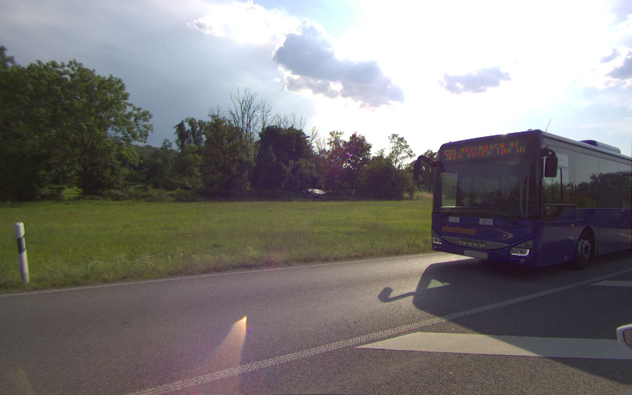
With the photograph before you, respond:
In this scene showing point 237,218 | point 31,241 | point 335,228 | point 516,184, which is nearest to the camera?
point 516,184

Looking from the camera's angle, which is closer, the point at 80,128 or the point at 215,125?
the point at 80,128

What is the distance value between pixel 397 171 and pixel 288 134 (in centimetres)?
2739

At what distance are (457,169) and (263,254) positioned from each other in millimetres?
5571

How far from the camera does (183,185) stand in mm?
44088

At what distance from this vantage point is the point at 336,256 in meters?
8.27

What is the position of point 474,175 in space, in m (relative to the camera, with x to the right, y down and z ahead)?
(4.50, -0.67, 9.34)

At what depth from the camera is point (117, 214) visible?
21.1m

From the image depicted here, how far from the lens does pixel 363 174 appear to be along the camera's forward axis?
2676 inches

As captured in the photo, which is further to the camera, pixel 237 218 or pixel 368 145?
pixel 368 145

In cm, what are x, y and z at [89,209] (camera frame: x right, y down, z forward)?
(-1586, 65, 2242)

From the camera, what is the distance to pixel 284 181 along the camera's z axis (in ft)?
165

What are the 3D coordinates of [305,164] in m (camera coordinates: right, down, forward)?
(-2.41, -6.63, 62.44)

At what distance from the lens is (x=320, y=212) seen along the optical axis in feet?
91.4

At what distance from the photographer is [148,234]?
12445mm

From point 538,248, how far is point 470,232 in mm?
1528

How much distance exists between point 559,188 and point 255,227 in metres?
11.2

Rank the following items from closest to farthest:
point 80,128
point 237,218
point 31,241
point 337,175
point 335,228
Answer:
point 31,241
point 335,228
point 237,218
point 80,128
point 337,175

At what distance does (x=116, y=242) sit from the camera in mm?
10885

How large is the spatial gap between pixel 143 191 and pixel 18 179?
10374 millimetres

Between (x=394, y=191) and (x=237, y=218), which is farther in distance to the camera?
(x=394, y=191)

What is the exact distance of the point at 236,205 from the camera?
31966 mm

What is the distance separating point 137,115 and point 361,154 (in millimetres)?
42970
